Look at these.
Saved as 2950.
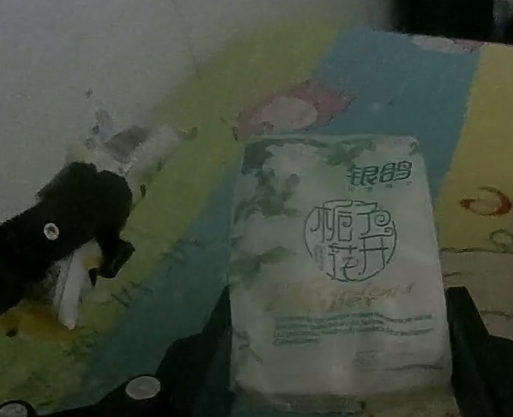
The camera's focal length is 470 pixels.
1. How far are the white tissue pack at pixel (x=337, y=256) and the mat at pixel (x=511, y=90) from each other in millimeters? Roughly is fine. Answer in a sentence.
The 3D distance between the white tissue pack at pixel (x=337, y=256) and the mat at pixel (x=511, y=90) comes to 241 millimeters.
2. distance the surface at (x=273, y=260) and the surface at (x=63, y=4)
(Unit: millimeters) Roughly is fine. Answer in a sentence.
Measured in 3D, the distance from the surface at (x=273, y=260) to the surface at (x=63, y=4) is 290 millimeters.
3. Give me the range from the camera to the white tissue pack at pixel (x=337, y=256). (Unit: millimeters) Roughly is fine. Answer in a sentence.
The depth of the white tissue pack at pixel (x=337, y=256) is 107 millimeters.
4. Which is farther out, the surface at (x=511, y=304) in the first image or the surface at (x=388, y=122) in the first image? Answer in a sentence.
Between the surface at (x=511, y=304) in the first image and the surface at (x=388, y=122) in the first image, the object deeper in the scene is the surface at (x=388, y=122) in the first image.
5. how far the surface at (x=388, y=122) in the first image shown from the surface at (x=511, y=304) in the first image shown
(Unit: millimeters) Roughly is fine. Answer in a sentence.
The 3D distance between the surface at (x=388, y=122) in the first image shown and the surface at (x=511, y=304) in the first image shown comes to 150 millimeters.
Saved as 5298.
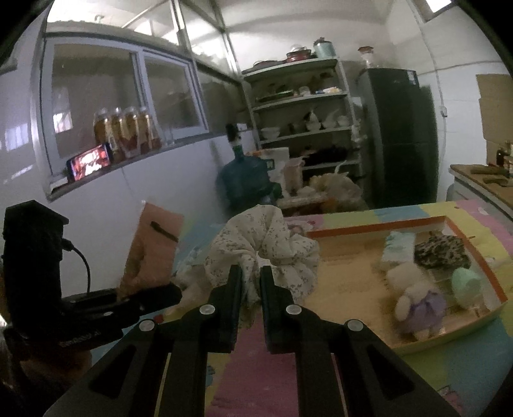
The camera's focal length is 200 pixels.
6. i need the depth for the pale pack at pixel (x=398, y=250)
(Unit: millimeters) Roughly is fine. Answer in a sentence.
The pale pack at pixel (x=398, y=250) lies at roughly 221 millimeters from the camera.
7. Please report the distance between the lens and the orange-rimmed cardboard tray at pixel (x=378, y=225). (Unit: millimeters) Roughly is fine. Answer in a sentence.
Seen from the camera, the orange-rimmed cardboard tray at pixel (x=378, y=225) lies at a depth of 291 millimeters.
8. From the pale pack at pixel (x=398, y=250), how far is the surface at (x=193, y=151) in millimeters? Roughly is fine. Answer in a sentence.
In the real scene, the pale pack at pixel (x=398, y=250) and the surface at (x=193, y=151) are separated by 871 millimeters, point to point.
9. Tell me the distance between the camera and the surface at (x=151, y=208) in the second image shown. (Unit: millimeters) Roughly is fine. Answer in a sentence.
The surface at (x=151, y=208) in the second image shown has a depth from the camera of 141 millimeters.
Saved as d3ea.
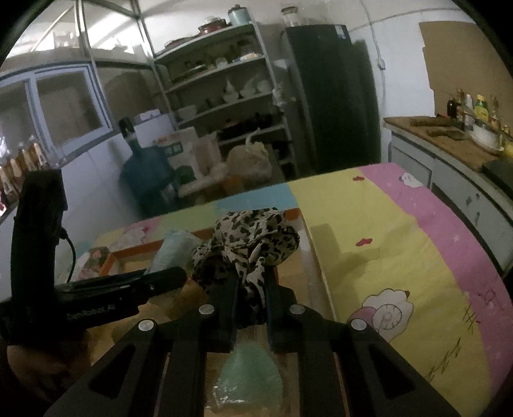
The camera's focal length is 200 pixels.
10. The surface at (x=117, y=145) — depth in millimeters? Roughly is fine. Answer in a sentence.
Measured from the camera, the surface at (x=117, y=145) is 847 millimeters away.
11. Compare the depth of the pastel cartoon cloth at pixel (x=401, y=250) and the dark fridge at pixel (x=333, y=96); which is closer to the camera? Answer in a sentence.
Looking at the pastel cartoon cloth at pixel (x=401, y=250) and the dark fridge at pixel (x=333, y=96), what sits nearer the lens is the pastel cartoon cloth.
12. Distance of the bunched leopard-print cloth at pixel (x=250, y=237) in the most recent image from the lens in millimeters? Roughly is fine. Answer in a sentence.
As far as I can tell, the bunched leopard-print cloth at pixel (x=250, y=237) in the most recent image is 123 millimeters from the camera.
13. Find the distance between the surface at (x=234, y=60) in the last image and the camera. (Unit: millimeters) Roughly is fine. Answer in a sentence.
The z-distance from the camera to the surface at (x=234, y=60) in the last image is 1409 millimeters.
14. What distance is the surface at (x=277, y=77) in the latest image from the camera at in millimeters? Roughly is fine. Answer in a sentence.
The camera sees the surface at (x=277, y=77) in the latest image at a depth of 1413 millimeters.
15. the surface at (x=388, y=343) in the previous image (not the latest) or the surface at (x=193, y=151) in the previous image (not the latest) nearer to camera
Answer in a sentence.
Weighing the surface at (x=388, y=343) in the previous image (not the latest) against the surface at (x=193, y=151) in the previous image (not the latest) for camera distance, the nearer is the surface at (x=388, y=343) in the previous image (not the latest).
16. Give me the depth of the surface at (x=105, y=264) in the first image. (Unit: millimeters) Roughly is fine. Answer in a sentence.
Measured from the camera, the surface at (x=105, y=264) in the first image is 171 millimeters away.
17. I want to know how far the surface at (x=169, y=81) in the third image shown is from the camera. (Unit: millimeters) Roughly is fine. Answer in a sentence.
From where the picture was taken, the surface at (x=169, y=81) in the third image shown is about 1390 millimeters away.
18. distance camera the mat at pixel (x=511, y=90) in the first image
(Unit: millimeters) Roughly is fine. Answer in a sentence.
The mat at pixel (x=511, y=90) in the first image lies at roughly 272 millimeters from the camera.
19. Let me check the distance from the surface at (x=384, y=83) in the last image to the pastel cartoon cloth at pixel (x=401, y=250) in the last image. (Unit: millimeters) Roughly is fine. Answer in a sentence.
In the real scene, the surface at (x=384, y=83) in the last image and the pastel cartoon cloth at pixel (x=401, y=250) in the last image are separated by 1775 millimeters, point to point.
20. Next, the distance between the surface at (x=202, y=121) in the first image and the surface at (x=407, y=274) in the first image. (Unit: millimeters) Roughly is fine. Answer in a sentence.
The 3D distance between the surface at (x=202, y=121) in the first image and the surface at (x=407, y=274) in the first image comes to 272 millimeters.
